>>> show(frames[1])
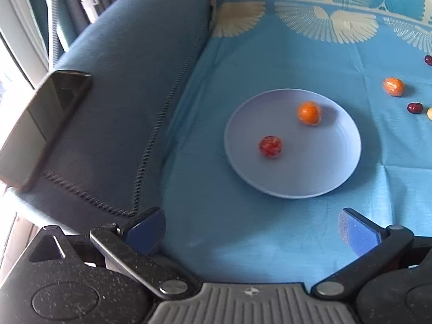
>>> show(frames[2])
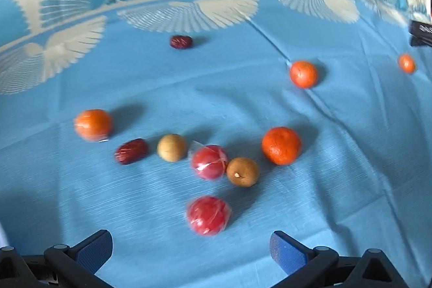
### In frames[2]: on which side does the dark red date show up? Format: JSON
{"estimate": "left"}

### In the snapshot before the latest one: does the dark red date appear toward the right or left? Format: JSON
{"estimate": "right"}

